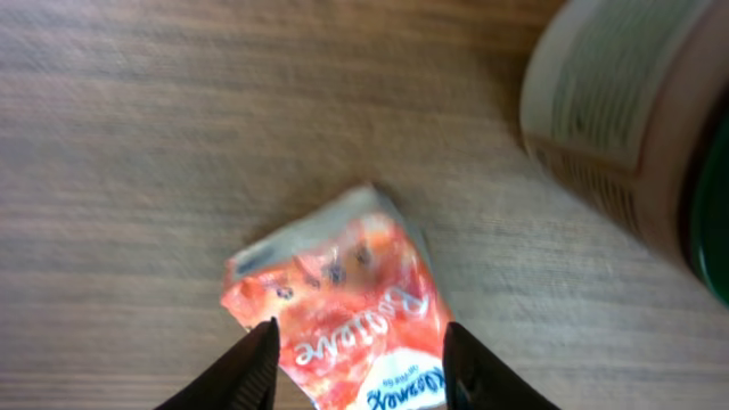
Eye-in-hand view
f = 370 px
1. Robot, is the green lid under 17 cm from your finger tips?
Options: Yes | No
Yes
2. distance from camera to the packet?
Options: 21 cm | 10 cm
10 cm
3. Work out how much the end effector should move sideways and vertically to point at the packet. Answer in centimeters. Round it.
1 cm left, 1 cm up
